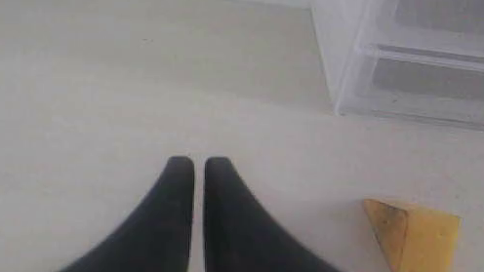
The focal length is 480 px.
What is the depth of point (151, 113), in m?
0.450
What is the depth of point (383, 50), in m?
0.438
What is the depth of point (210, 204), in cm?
9.3
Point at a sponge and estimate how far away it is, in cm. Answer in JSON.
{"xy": [413, 242], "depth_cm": 30.9}
